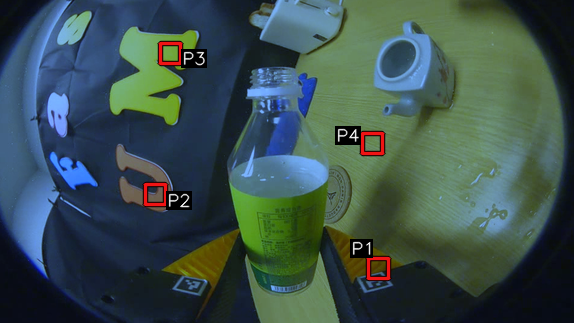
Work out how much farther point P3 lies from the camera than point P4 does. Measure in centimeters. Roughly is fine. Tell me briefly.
It's 13 centimeters farther away.
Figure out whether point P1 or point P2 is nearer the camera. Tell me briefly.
Pretty sure it's point P1.
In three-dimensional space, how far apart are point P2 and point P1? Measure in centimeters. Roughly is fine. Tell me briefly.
About 73 centimeters, straight-line.
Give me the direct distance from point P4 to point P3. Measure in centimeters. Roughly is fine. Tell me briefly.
About 55 centimeters, straight-line.
